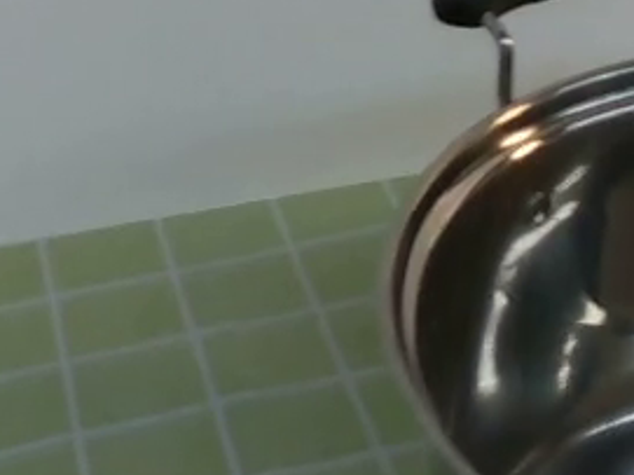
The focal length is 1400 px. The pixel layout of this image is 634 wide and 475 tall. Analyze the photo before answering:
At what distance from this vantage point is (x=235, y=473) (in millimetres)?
485

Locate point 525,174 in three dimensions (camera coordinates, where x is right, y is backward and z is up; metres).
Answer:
(0.061, -0.406, 0.018)

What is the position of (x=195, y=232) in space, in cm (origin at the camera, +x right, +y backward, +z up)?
(-5.2, -60.6, 0.2)

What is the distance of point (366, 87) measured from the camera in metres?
0.604

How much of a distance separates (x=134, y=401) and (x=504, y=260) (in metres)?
0.173

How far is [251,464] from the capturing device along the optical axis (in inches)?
19.18

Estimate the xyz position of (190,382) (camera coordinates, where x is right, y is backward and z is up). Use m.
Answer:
(-0.047, -0.526, -0.054)

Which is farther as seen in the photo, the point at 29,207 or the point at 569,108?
the point at 29,207

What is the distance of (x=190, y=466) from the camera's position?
1.605 ft

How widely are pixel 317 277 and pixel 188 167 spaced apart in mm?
82

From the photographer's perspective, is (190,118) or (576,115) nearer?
(576,115)

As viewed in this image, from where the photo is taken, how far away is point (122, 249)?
1.974 ft

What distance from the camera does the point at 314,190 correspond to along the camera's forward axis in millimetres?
624

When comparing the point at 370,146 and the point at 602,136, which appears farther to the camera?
the point at 370,146

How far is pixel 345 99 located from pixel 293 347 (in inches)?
4.90

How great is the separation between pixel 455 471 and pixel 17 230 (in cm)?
35.9

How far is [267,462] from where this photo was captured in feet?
1.599

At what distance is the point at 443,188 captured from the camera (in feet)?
1.255

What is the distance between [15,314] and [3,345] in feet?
0.061

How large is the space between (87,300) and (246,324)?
70 millimetres

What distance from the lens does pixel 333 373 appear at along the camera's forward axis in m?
0.521
